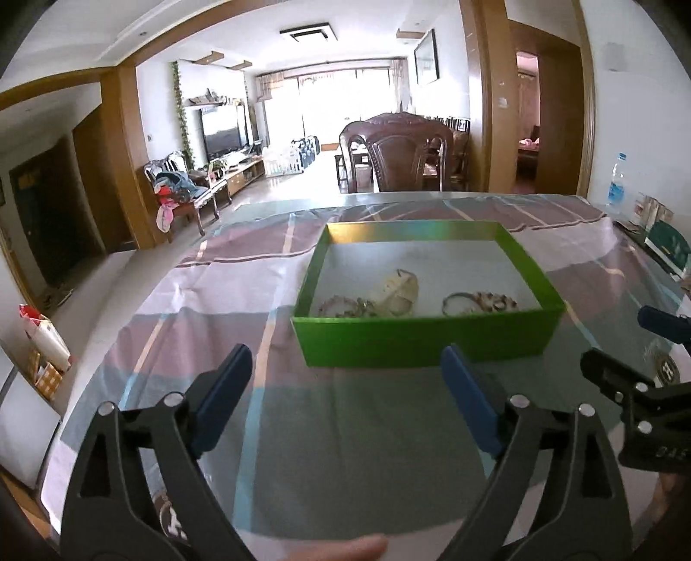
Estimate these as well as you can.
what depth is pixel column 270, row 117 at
about 5.0 metres
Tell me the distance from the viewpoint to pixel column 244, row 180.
about 4.0 metres
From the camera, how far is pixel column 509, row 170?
about 1.9 metres
